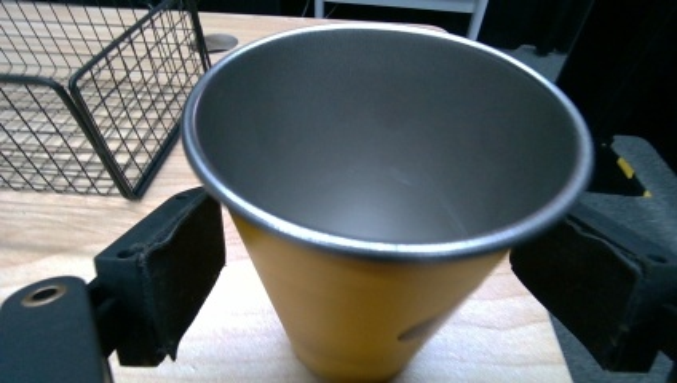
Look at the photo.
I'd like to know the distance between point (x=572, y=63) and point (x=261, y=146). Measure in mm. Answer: Roughly 1207 millimeters.
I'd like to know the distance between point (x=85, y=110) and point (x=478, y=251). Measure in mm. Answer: Roughly 178 millimeters.
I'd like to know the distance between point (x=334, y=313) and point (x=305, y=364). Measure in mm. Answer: Roughly 80 millimeters.
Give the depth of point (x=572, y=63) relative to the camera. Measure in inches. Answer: Roughly 39.8 inches.
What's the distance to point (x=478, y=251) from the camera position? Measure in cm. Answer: Roughly 4.9 centimeters.
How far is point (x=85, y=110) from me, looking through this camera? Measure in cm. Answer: Roughly 15.6 centimeters.
